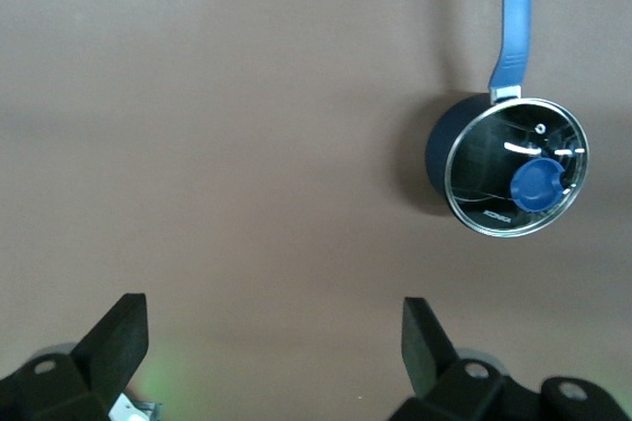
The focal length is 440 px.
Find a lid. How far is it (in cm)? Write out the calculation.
Location: (517, 152)
Opposite edges: (447, 167), (586, 167)
Span in pixels = 586 − 447 = 139 px
Physical span ≈ 15.8 cm
Depth = focal length × physical span / span in pixels = 440 × 15.8 / 139 = 50.0 cm
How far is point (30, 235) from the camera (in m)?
0.581
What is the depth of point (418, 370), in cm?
13.0
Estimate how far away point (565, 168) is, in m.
0.503
